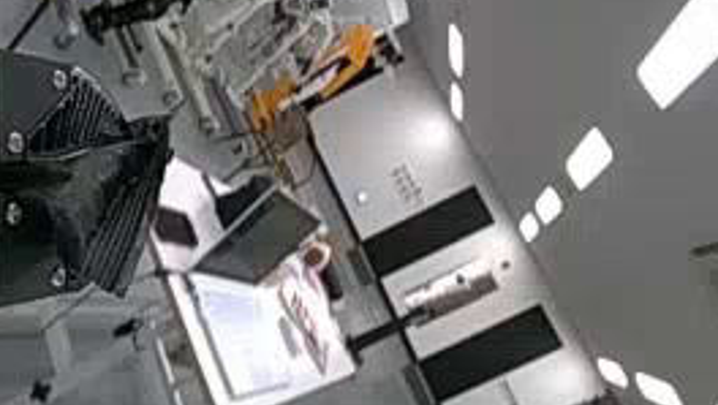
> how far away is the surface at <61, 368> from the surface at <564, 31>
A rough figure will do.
The actual distance between the surface at <564, 31> and the surface at <61, 368> is close to 164in.
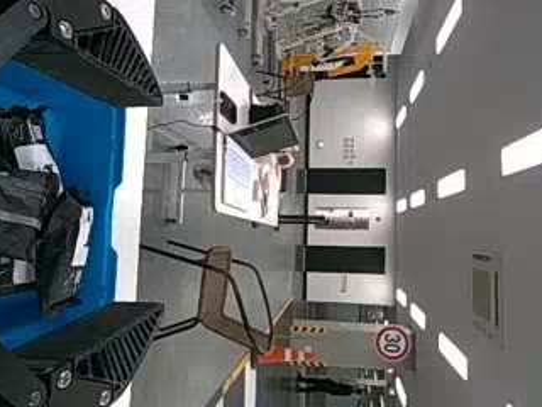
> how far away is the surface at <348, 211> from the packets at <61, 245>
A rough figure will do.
The actual distance between the packets at <61, 245> and the surface at <348, 211> is close to 367in.
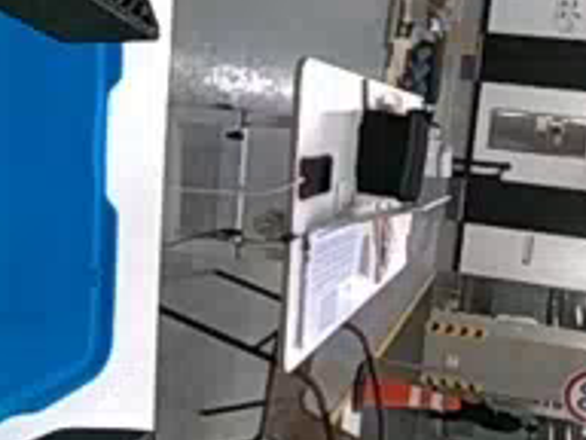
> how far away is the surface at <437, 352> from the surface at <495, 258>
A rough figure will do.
The actual distance between the surface at <495, 258> and the surface at <437, 352> is close to 94in.
